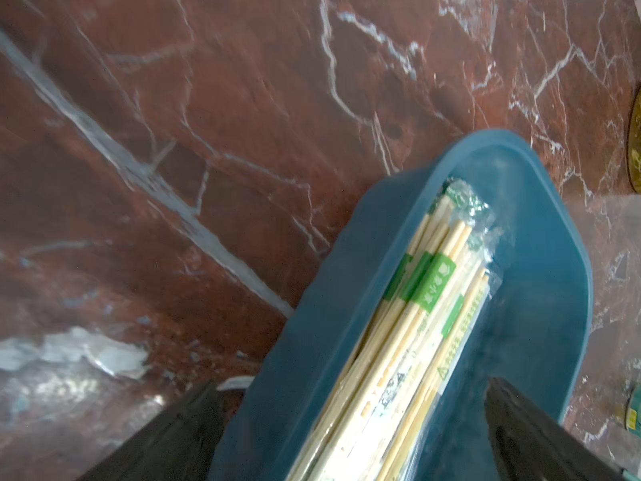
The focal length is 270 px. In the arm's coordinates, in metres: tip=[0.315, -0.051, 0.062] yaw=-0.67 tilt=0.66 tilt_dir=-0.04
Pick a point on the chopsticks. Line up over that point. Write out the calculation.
Chopsticks: at (422, 310)
Where the gripper would land: (296, 334)
Gap right in the picture ≈ 0.048 m
Gap up in the picture ≈ 0.015 m
Picture right, in the arm's axes = (cos(yaw), sin(yaw)) = (cos(-0.67), sin(-0.67)) = (0.784, -0.621)
Picture up, in the arm's axes = (-sin(yaw), cos(yaw)) = (0.621, 0.784)
Move = gap right · picture right + gap up · picture up = 0.048 · (0.784, -0.621) + 0.015 · (0.621, 0.784) = (0.047, -0.018) m
New position = tip + move = (0.315, -0.051) + (0.047, -0.018) = (0.362, -0.069) m
Length of the move = √(0.047² + (-0.018)²) = 0.050 m
Lined up already (within 0.02 m)? 0.050 ≥ 0.02, so no
